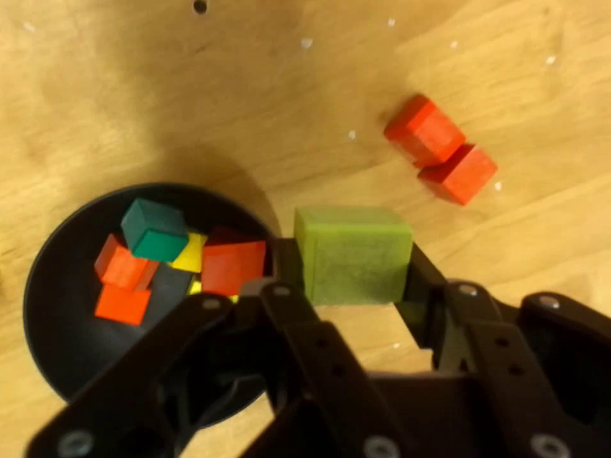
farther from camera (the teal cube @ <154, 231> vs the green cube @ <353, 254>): the teal cube
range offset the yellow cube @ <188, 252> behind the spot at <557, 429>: 23 cm
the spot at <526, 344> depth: 10 cm
